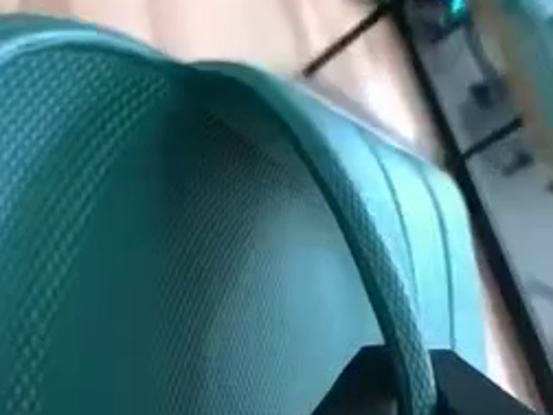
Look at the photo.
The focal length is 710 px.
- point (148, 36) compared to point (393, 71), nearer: point (148, 36)
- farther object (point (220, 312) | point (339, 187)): point (220, 312)
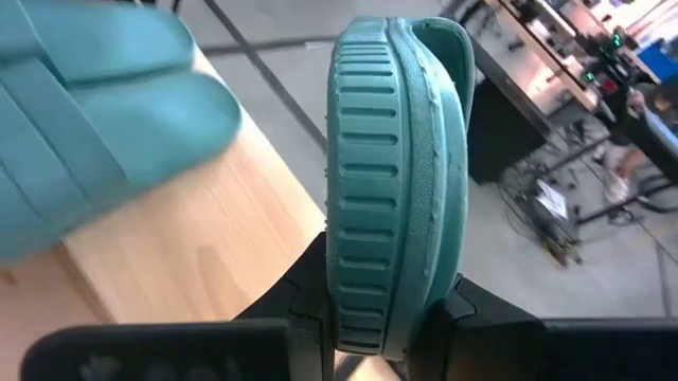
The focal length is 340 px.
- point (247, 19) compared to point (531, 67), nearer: point (247, 19)
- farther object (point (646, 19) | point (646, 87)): point (646, 19)
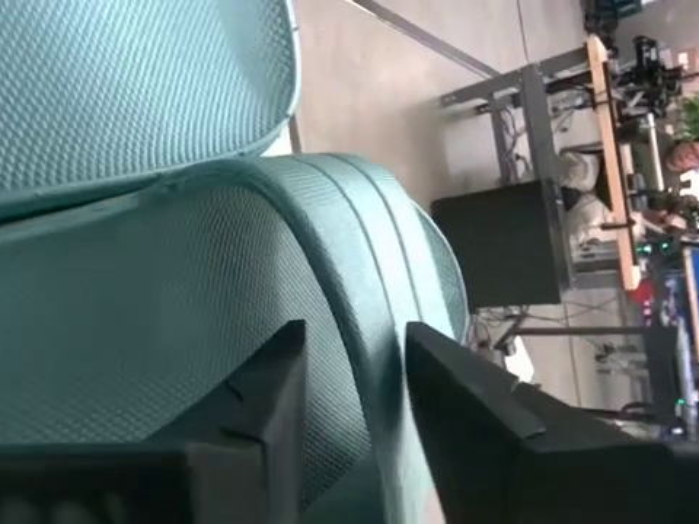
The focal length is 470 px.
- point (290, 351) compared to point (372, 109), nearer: point (290, 351)
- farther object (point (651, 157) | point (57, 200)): point (651, 157)
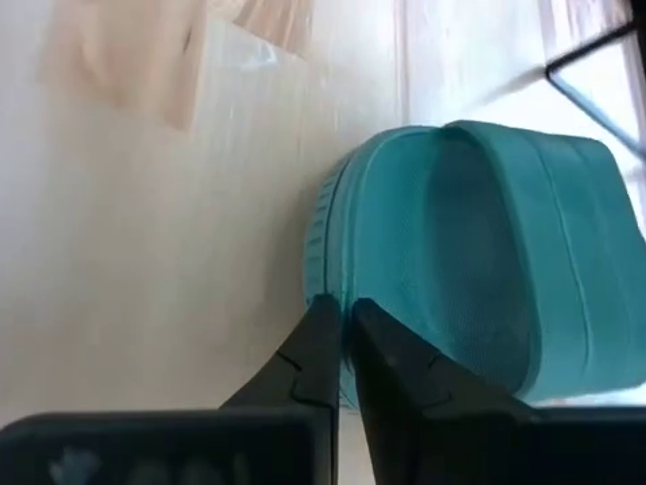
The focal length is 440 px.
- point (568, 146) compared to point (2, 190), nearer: point (2, 190)
